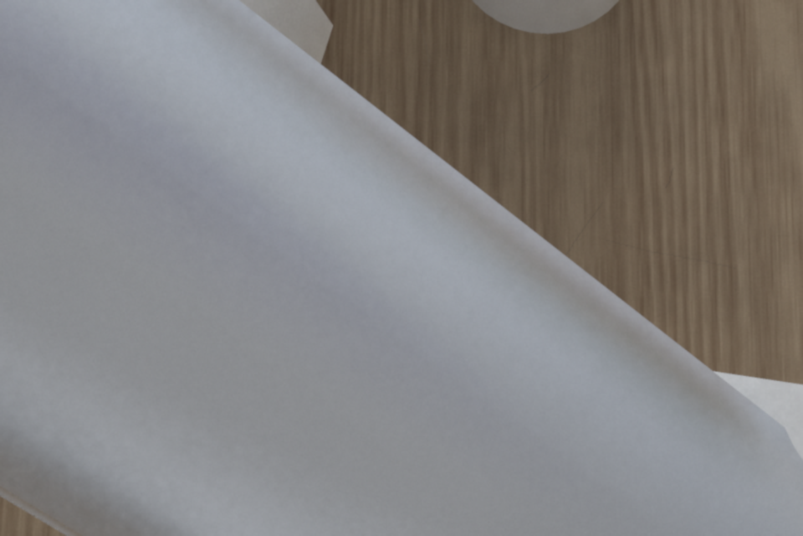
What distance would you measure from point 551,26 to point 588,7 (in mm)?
19

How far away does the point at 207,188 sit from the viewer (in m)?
0.140

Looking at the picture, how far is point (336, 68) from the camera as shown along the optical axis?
52.6cm

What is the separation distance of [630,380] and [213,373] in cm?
5.4

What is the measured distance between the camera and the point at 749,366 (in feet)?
1.665

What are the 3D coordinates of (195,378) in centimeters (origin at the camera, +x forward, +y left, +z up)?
(14.1, 2.2, -1.2)

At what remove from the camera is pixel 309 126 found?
0.150 metres

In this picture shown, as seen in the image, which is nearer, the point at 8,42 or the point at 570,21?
the point at 8,42

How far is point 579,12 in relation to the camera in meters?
0.508

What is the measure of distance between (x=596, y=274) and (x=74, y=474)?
38.3cm

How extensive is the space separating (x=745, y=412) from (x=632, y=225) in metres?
0.338

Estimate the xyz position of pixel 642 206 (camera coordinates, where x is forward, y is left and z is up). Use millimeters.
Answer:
(517, -94, 24)

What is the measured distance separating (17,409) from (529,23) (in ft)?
1.324

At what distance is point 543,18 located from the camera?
51.1 cm

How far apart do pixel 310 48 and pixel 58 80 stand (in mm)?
203

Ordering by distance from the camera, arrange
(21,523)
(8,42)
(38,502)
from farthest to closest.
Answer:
(21,523)
(38,502)
(8,42)

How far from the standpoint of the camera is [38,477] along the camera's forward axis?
0.150 metres

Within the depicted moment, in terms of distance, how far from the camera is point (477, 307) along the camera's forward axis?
0.156 m

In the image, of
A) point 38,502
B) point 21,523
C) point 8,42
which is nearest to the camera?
point 8,42

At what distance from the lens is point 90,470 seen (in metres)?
0.146

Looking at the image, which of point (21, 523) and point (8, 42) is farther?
point (21, 523)

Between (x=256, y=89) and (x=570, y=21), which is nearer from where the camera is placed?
(x=256, y=89)

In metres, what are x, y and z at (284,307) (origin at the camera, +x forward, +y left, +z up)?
(0.144, 0.013, -0.004)
